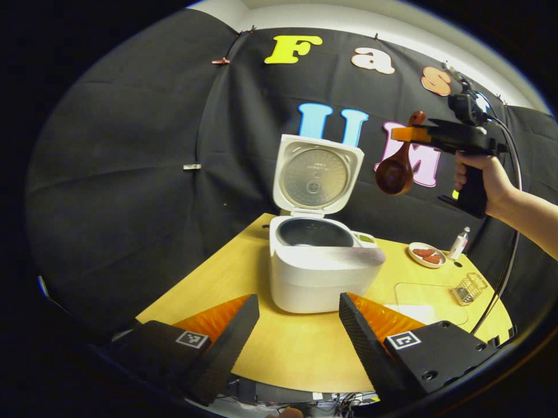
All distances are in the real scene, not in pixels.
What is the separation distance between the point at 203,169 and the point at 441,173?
4.163 feet

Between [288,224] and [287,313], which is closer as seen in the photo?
[287,313]

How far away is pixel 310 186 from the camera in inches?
21.76

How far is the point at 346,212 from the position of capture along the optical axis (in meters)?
0.898

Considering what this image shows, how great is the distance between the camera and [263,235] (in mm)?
754

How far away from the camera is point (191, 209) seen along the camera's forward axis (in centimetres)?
94.9

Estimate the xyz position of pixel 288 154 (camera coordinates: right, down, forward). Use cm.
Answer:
(2.2, -17.1, 48.7)

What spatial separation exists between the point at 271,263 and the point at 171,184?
0.703 m

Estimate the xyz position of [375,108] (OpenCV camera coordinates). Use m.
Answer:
(0.456, -0.569, 0.698)

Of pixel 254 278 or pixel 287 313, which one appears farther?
pixel 254 278

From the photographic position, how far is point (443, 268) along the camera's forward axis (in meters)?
0.535

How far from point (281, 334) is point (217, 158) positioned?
926mm

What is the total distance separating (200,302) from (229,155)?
0.802m

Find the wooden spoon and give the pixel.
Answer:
[397,169]

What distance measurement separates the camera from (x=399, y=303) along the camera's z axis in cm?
38.6

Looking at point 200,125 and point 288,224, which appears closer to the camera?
point 288,224

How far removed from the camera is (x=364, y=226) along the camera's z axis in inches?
35.02

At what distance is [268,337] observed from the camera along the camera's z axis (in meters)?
0.298
